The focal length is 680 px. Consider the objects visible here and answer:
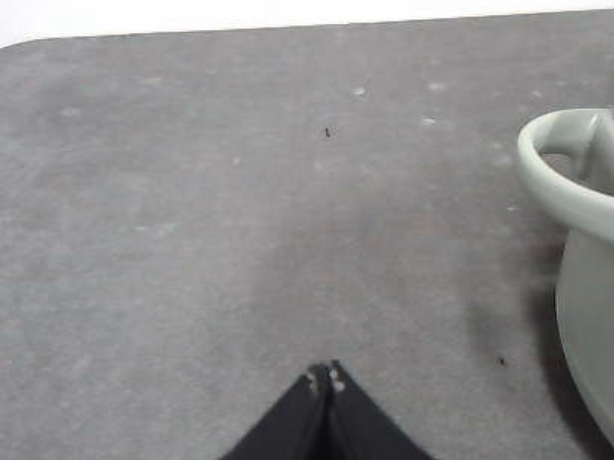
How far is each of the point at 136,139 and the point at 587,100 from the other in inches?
13.74

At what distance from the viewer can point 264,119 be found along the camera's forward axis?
1.766ft

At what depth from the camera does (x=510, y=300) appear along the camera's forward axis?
0.332m

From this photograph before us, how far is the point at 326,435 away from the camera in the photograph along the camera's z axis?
0.362 ft

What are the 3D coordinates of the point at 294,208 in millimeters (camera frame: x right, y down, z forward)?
(-7, -13, 418)

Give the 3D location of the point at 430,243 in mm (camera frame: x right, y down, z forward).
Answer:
(69, 8, 377)

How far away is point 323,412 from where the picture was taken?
0.357 feet

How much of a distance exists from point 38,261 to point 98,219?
0.049 m

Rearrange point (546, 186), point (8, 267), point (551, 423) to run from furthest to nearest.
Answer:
point (8, 267) → point (551, 423) → point (546, 186)

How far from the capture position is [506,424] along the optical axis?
10.53 inches

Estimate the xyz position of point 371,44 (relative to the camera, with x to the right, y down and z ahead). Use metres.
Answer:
(0.064, -0.184, 0.683)

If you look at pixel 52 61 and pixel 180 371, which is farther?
pixel 52 61

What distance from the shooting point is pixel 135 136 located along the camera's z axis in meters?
0.525

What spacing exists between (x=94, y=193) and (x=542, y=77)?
37.6 cm

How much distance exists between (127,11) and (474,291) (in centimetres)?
55.8

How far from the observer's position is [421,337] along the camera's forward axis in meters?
0.314

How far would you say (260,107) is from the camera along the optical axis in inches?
22.07

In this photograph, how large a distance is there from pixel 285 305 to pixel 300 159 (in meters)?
0.163

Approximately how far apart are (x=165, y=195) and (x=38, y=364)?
0.156 metres

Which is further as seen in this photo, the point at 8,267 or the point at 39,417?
the point at 8,267

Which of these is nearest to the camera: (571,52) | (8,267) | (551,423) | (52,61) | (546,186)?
(546,186)

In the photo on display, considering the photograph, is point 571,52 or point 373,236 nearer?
point 373,236

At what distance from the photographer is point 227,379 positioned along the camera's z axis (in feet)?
0.980
